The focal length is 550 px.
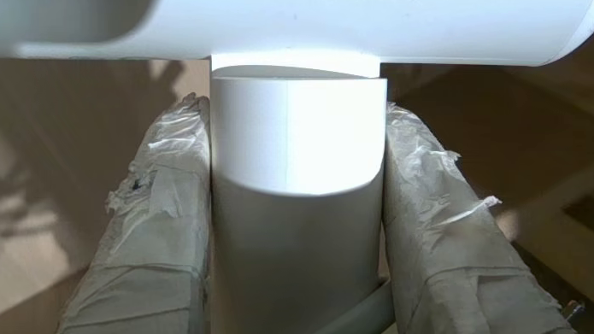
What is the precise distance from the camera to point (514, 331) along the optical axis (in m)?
0.082

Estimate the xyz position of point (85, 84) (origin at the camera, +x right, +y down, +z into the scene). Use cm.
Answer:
(-11.5, -4.5, 28.7)

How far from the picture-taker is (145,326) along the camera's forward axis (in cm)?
7.8

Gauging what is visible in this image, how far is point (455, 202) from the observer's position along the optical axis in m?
0.104

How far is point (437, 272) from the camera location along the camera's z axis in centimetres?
9.2

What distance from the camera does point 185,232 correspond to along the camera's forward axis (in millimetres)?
94

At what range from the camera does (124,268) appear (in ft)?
0.283

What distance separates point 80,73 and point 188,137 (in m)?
0.198

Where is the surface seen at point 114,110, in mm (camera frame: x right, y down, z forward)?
(-104, -32, 302)

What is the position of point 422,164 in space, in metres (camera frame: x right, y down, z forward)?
(0.024, -0.001, 0.112)

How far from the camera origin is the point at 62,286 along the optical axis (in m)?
0.342

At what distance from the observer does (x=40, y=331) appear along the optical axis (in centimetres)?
32.0

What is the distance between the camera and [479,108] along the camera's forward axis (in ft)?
1.115
